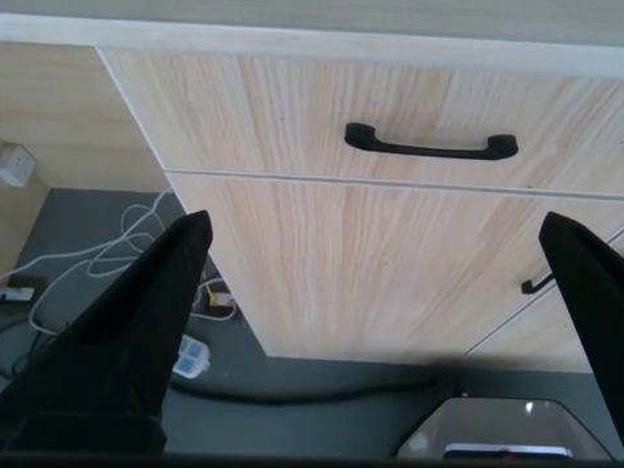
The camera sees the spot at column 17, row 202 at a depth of 114.3cm.
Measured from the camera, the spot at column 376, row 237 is 45.8cm away.
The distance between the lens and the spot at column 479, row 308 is 62.9cm.
